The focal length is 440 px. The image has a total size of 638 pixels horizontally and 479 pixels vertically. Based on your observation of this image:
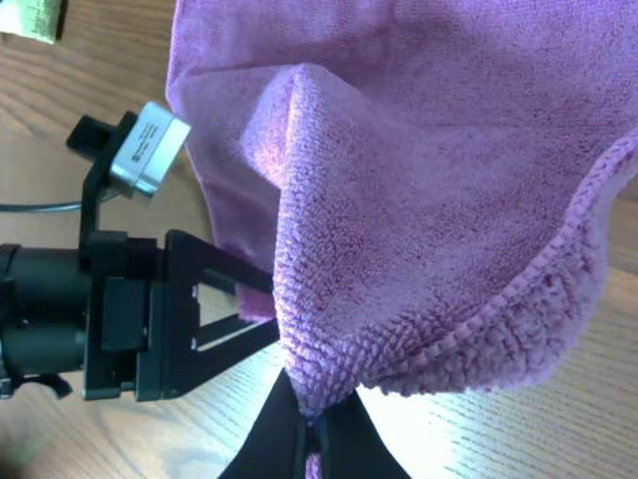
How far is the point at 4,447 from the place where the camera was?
0.47 m

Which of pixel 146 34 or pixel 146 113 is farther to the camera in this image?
pixel 146 34

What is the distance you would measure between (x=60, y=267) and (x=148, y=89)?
0.569 feet

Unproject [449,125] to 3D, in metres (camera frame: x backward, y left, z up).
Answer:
(-0.205, -0.060, 0.053)

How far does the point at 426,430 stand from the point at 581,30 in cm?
20.4

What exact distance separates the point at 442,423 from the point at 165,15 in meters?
0.31

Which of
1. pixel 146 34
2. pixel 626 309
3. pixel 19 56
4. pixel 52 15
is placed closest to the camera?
pixel 626 309

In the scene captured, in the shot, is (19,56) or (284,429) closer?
(284,429)

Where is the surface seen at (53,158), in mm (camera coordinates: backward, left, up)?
(-371, 229, 70)

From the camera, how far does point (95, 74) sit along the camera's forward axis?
33.4 centimetres

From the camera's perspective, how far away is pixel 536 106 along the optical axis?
193mm

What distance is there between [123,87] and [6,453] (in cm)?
43.0

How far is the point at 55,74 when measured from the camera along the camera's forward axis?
357 millimetres

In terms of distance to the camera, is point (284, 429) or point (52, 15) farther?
point (52, 15)

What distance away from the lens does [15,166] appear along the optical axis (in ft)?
1.31

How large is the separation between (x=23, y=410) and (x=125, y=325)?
0.38m

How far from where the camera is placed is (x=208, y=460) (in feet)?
1.06

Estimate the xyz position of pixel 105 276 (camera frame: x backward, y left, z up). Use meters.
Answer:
(-0.171, 0.084, -0.015)

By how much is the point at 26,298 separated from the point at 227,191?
121 millimetres

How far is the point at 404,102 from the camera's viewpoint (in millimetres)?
216

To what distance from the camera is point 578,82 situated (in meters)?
0.19

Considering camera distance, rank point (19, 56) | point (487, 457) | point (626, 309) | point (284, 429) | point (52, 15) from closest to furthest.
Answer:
point (284, 429) → point (626, 309) → point (487, 457) → point (52, 15) → point (19, 56)

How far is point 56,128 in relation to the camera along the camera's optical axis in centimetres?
36.4
